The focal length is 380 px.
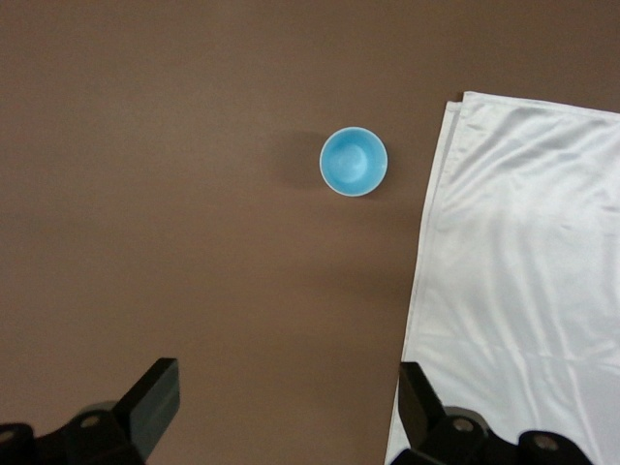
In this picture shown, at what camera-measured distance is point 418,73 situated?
19.15 inches

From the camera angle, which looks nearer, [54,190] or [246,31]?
[246,31]

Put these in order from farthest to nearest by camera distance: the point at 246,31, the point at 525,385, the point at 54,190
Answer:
the point at 525,385
the point at 54,190
the point at 246,31

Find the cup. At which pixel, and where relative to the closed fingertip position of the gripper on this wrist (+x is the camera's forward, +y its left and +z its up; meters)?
(353, 162), offset (0.333, -0.063, 0.161)

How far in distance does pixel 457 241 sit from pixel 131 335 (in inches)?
19.41

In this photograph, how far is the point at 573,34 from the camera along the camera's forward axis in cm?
47.4

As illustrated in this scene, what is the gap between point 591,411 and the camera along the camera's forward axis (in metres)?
0.56

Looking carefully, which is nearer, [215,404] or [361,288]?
[361,288]

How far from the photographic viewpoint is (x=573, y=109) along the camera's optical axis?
0.49 m

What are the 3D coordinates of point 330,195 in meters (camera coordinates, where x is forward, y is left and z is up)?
(0.516, -0.024, 0.057)

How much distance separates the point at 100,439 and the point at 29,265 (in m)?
0.57

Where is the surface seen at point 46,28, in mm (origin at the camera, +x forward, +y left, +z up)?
(485, 347, 270)

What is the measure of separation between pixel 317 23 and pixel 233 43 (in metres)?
0.11

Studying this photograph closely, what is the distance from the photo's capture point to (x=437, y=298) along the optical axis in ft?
1.76

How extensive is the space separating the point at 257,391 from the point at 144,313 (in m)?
0.20

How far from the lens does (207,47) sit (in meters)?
0.49

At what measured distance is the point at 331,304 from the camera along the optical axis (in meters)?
0.54

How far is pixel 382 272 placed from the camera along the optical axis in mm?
532
